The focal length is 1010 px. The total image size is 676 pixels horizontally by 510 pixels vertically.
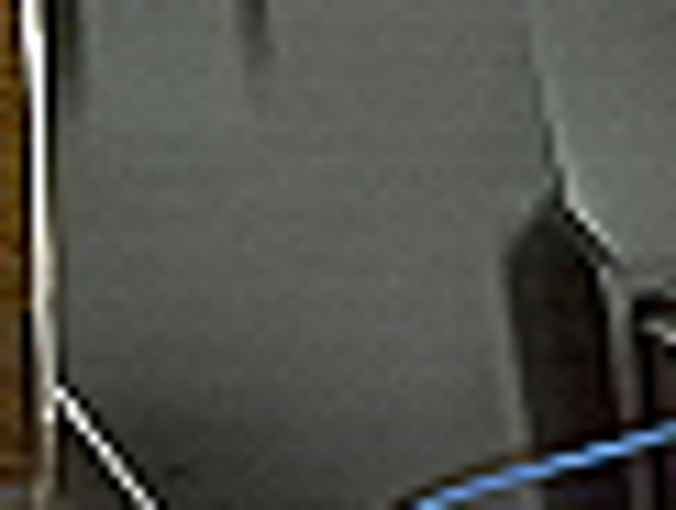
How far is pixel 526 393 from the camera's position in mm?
424

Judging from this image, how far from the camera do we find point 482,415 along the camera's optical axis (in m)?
0.421

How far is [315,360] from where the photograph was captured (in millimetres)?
423

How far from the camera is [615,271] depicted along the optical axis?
16.61 inches

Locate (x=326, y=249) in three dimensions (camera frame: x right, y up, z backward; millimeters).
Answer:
(-4, 3, -434)

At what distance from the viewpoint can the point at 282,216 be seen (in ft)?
1.429

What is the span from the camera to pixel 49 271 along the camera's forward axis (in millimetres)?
422

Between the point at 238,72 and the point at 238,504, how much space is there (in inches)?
7.20

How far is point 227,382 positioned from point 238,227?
6.5 cm

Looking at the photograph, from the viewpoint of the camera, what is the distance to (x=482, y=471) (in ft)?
1.359

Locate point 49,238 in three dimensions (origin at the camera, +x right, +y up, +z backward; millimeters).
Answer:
(-117, 8, -424)

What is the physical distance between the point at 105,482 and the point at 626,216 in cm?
26.7

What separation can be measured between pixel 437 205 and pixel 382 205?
0.081 feet

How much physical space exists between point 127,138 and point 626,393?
23.3 cm

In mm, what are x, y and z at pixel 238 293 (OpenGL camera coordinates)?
(-41, -16, -427)

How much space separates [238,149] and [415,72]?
3.49 inches

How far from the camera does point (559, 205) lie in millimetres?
447

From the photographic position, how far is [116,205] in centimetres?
42.9
